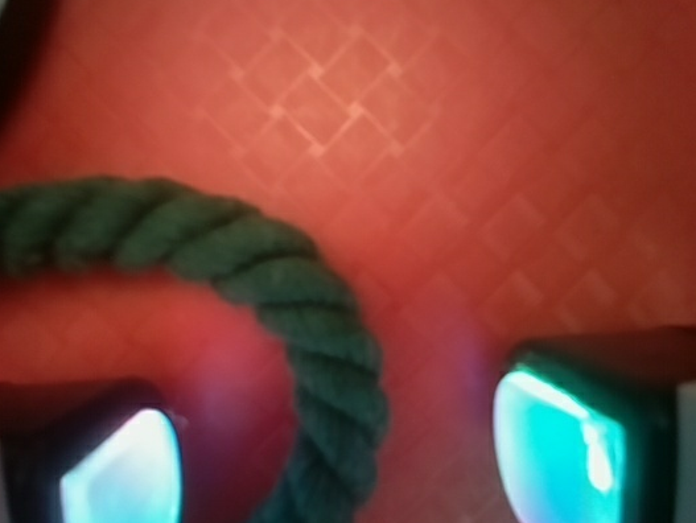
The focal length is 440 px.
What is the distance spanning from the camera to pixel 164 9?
0.07 meters

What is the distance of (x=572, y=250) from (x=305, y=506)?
0.186ft

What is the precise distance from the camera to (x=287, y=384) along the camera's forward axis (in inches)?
2.71

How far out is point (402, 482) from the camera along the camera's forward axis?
0.07 metres

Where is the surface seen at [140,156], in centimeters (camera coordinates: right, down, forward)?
(-3.2, -1.6, 6.6)

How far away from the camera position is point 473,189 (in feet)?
0.23

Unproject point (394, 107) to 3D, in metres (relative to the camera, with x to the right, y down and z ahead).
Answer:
(0.007, -0.024, 0.068)

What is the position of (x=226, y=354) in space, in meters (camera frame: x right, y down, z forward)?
(-0.019, 0.015, 0.068)

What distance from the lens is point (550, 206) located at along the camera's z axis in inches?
2.74

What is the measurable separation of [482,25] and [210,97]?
0.04 m

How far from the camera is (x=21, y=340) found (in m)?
0.07

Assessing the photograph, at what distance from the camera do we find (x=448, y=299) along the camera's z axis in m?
0.07

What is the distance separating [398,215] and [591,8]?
0.05m

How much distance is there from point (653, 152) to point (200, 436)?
0.09m

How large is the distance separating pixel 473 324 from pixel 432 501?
3.0 centimetres

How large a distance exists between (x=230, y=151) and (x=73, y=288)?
3.3 cm

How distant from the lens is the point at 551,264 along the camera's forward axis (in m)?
0.07

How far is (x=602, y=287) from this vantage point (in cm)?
7.1
